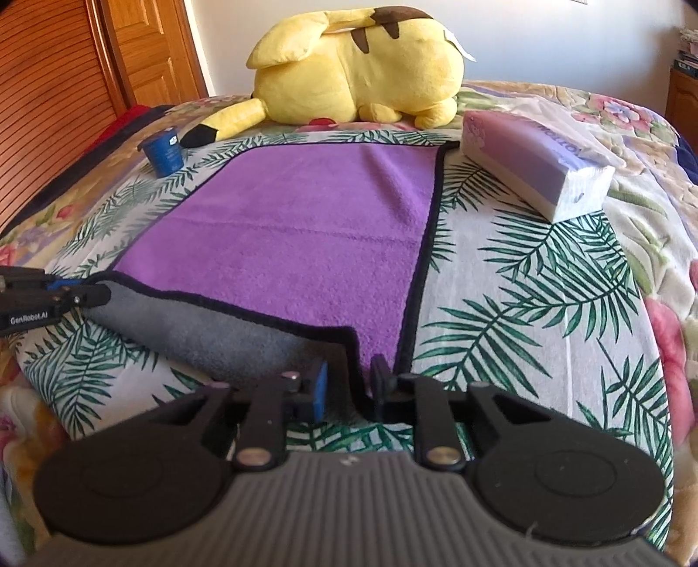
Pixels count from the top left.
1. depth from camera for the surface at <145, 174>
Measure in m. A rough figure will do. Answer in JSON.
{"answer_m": 0.44}
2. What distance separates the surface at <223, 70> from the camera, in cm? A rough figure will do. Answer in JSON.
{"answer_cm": 142}
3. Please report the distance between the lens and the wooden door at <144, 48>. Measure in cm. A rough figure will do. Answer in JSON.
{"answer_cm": 99}
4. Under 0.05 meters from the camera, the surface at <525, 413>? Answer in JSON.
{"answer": false}
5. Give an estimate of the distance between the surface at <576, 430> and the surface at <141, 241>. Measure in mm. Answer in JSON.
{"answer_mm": 352}
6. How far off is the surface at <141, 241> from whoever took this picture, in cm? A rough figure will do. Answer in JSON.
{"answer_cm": 28}
